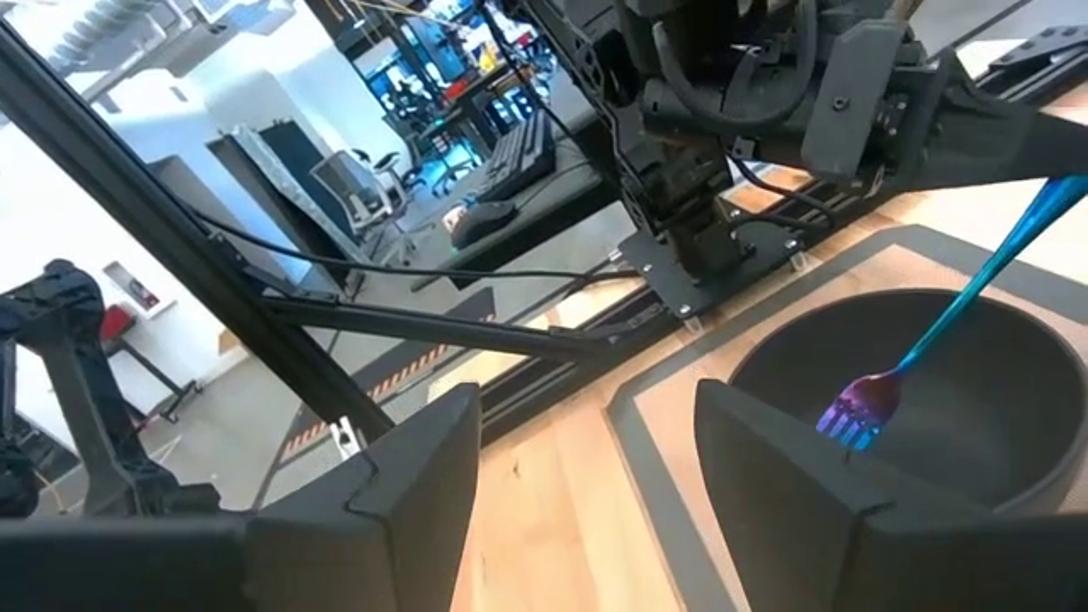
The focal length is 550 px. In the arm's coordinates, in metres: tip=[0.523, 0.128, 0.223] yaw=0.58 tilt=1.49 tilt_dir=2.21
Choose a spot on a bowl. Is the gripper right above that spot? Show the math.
Bowl: at (952, 424)
Spot straight below the gripper: below the image
Error right in the image: about 0.109 m
Error up in the image: about 0.138 m
Image right, in the arm's axes = (cos(yaw), sin(yaw)) = (cos(0.58), sin(0.58)) = (0.836, 0.548)
Image up, in the arm's axes = (-sin(yaw), cos(yaw)) = (-0.548, 0.836)
Move = error right * image right + error up * image up = 0.109 * (0.836, 0.548) + 0.138 * (-0.548, 0.836) = (0.015, 0.175) m
Goal = tip + move = (0.523, 0.128) + (0.015, 0.175) = (0.538, 0.303) m
Length of the move = sqrt(0.015^2 + 0.175^2) = 0.176 m
Lined up (within 0.02 m)? 0.176 >= 0.02, so no
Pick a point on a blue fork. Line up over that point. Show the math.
Blue fork: at (961, 298)
Spot straight below the gripper: below the image
Error right in the image: about 0.134 m
Error up in the image: about 0.145 m
Image right, in the arm's axes = (cos(yaw), sin(yaw)) = (cos(0.58), sin(0.58)) = (0.836, 0.548)
Image up, in the arm's axes = (-sin(yaw), cos(yaw)) = (-0.548, 0.836)
Move = error right * image right + error up * image up = 0.134 * (0.836, 0.548) + 0.145 * (-0.548, 0.836) = (0.033, 0.195) m
Goal = tip + move = (0.523, 0.128) + (0.033, 0.195) = (0.556, 0.323) m
Length of the move = sqrt(0.033^2 + 0.195^2) = 0.198 m
Lined up before the move (within 0.02 m)? 0.198 >= 0.02, so no
